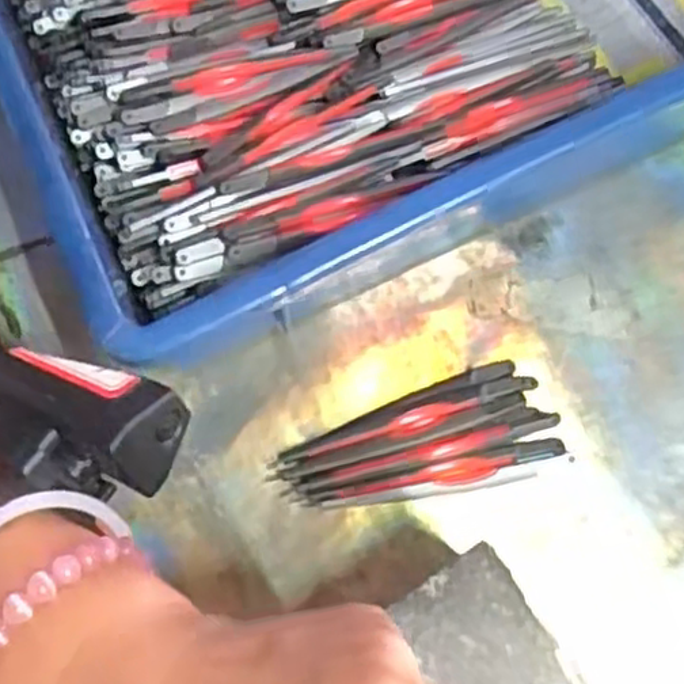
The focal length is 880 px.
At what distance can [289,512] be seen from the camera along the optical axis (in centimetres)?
35.8

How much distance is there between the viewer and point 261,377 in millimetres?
376

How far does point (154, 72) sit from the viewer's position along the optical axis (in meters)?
0.364

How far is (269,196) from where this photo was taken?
0.344 m

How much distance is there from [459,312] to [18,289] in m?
0.201

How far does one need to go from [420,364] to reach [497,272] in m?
0.054

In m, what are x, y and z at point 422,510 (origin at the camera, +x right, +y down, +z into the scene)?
(0.031, 0.065, 0.355)

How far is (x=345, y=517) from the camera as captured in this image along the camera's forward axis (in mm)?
357

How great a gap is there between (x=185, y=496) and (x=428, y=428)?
102 mm

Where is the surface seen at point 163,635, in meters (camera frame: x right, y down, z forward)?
(-0.046, 0.074, 0.231)

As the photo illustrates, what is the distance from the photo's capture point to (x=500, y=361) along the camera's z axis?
372 millimetres

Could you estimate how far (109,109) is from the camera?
356mm

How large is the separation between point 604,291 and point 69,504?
0.239 metres

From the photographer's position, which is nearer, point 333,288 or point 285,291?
point 285,291

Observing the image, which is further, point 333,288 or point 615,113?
point 333,288

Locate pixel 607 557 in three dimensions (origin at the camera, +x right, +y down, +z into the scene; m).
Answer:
(0.100, 0.080, 0.349)

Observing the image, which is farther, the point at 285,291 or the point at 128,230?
the point at 128,230

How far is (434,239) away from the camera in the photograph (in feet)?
1.273

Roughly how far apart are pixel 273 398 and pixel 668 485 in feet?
0.529

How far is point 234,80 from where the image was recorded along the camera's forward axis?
36.6 centimetres

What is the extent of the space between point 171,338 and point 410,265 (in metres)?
0.126
